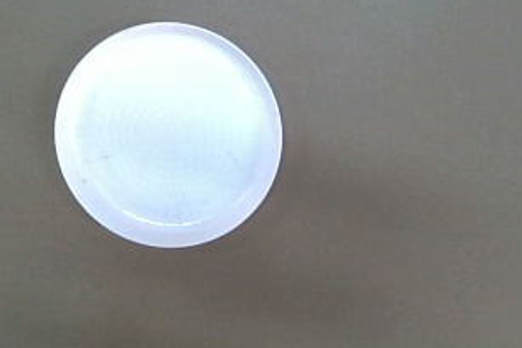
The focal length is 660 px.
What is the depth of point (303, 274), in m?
0.569
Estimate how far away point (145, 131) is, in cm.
54.4
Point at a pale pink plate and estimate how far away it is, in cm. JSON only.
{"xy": [169, 133], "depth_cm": 54.4}
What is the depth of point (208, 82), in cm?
53.2
